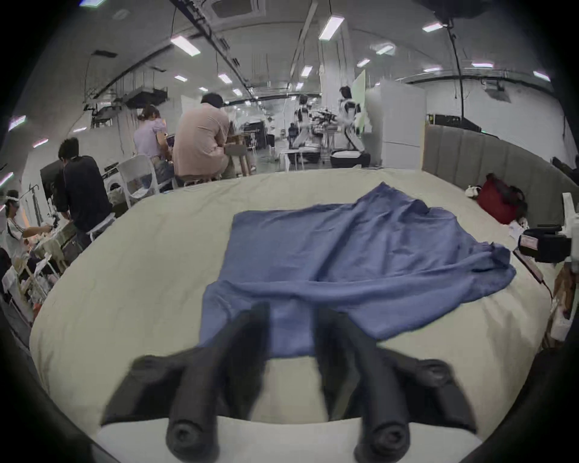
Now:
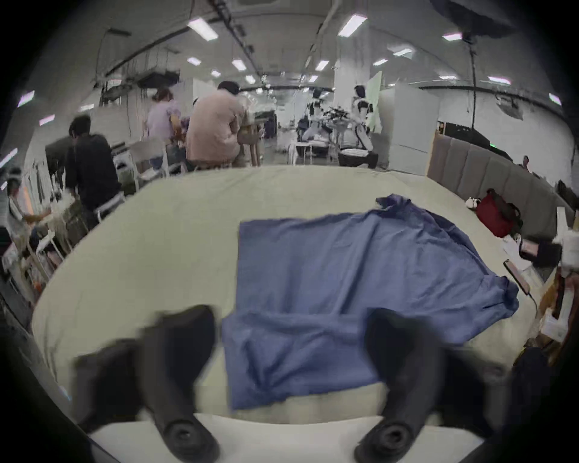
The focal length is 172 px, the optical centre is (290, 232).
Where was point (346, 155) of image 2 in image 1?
[338, 158]
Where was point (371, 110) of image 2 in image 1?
[359, 110]
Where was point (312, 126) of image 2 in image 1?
[302, 132]
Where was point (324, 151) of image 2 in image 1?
[317, 156]
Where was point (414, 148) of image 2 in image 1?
[406, 144]
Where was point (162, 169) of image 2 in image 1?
[152, 186]
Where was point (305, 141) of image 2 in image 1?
[296, 148]
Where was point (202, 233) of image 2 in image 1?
[178, 248]
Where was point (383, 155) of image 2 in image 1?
[376, 154]
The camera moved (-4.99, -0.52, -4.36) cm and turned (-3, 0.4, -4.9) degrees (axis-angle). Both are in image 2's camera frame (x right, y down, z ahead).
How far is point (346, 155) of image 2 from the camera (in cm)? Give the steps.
Match in image 1: (338, 158)
Lens distortion: too large to triangulate
Estimated depth ≈ 257.4 cm
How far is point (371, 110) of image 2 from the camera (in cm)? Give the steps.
Match in image 1: (359, 110)
Lens distortion: too large to triangulate
Estimated depth ≈ 217.4 cm
